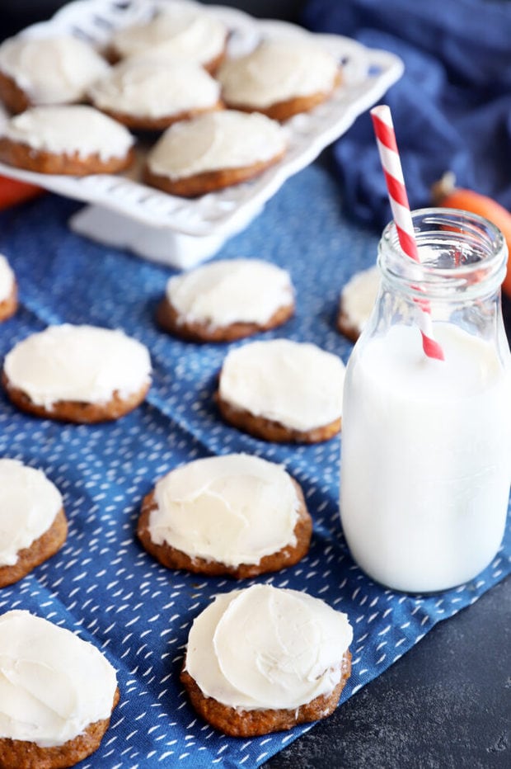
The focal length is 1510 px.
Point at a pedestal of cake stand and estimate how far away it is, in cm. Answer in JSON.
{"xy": [151, 238], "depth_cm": 82.1}
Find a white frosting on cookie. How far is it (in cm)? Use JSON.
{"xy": [268, 648], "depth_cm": 55.4}
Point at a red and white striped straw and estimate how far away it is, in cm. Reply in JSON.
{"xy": [402, 213], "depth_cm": 53.0}
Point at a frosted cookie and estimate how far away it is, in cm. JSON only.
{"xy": [226, 518], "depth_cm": 61.1}
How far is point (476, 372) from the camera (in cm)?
55.3
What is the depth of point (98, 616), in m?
0.600
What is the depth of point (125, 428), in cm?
70.3
